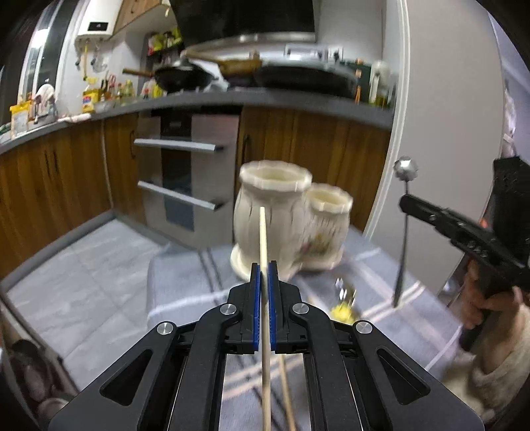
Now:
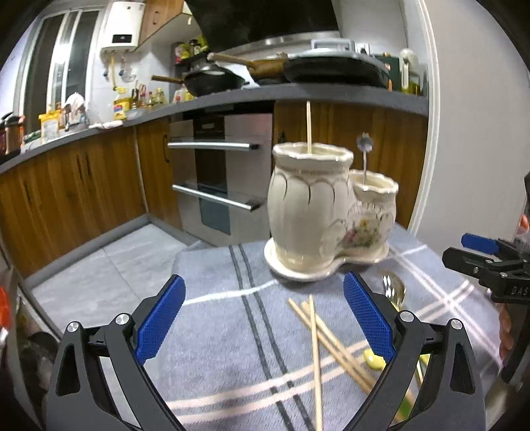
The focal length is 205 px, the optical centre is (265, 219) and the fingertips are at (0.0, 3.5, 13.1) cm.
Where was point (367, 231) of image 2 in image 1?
[321, 243]
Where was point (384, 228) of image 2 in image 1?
[337, 239]
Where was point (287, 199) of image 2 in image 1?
[252, 219]
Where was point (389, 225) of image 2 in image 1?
[342, 235]
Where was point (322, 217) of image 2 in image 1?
[281, 234]
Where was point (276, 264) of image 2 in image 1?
[241, 271]
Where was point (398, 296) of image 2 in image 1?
[349, 297]
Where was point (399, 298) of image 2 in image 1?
[350, 299]
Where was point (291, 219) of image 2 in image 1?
[255, 236]
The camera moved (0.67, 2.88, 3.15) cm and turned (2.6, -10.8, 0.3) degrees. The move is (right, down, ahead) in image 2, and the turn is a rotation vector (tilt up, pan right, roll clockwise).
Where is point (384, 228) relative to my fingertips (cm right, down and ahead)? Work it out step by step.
Same point in image 1: (337, 239)
Lens distortion: significant, but it mostly cancels in the depth
With the camera's turn undone = (337, 239) rotated by (-2.6, 10.8, -0.3) degrees = (385, 250)
Shift in y = 250 - 228 = 22 px
Pixels from centre = 250 - 219 = 31 px
Depth = (focal length · move down - pixels from centre · move ahead) / shift = (205 · 2.88 - 31 · 3.15) / 22 = (590.4 - 97.65) / 22 = 492.75 / 22 = 22.4 cm
Right of the camera ≈ 14.8 cm
Down from the camera ≈ 1.1 cm
From the fingertips = (right, down, depth) - fingertips = (14.8, 1.1, 22.4) - (0.0, 3.5, 13.1) = (14.8, -2.4, 9.3) cm
Between the fingers? no
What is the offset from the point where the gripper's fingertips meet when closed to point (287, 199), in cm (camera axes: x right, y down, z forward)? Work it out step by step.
Same point in image 1: (252, 219)
Lens distortion: small
With the camera's turn undone = (252, 219) rotated by (-2.6, 10.8, -0.3) degrees = (291, 228)
Shift in y = 228 - 199 = 29 px
Pixels from centre = 228 - 219 = 9 px
Depth = (focal length · move down - pixels from centre · move ahead) / shift = (205 · 2.88 - 9 · 3.15) / 29 = (590.4 - 28.35) / 29 = 562.05 / 29 = 19.4 cm
Right of the camera = (x - centre x) · depth / focal length = (287 - 265) · 19.4 / 205 = 2.1 cm
Down from the camera = (y - centre y) · depth / focal length = (199 - 219) · 19.4 / 205 = -1.9 cm
From the fingertips = (right, down, depth) - fingertips = (2.1, -1.9, 19.4) - (0.0, 3.5, 13.1) = (2.1, -5.4, 6.3) cm
Between the fingers? no
